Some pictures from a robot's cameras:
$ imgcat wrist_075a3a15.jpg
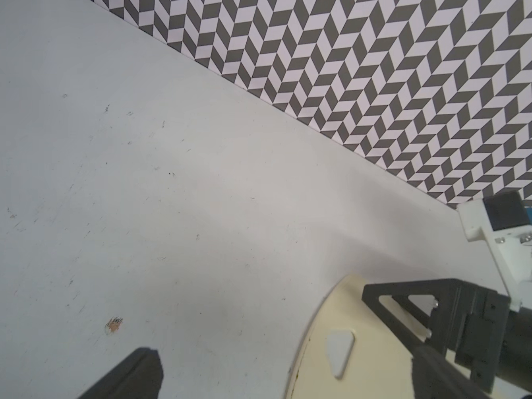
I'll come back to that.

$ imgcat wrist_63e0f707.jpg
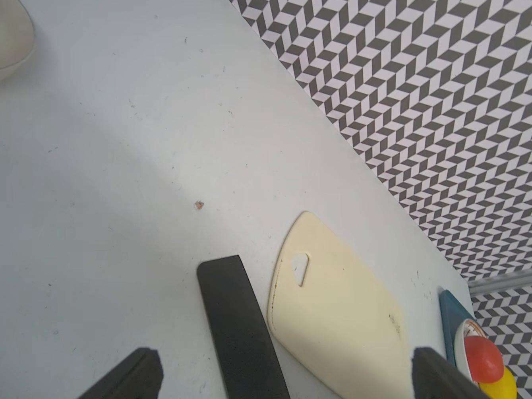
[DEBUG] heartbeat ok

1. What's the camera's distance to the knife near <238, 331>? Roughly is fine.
Approx. 255 mm.
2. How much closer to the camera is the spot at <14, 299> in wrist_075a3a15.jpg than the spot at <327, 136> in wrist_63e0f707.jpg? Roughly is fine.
394 mm.
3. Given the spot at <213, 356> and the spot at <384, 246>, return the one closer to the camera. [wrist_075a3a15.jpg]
The spot at <213, 356>.
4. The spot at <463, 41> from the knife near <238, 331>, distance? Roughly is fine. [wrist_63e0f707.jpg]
Approx. 553 mm.
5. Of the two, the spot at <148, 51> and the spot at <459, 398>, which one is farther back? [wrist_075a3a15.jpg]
The spot at <148, 51>.
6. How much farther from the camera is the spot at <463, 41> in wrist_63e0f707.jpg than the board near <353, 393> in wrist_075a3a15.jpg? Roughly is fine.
211 mm.
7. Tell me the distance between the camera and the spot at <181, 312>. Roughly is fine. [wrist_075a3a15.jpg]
Approx. 225 mm.
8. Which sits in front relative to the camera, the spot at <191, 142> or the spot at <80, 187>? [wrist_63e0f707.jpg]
The spot at <80, 187>.
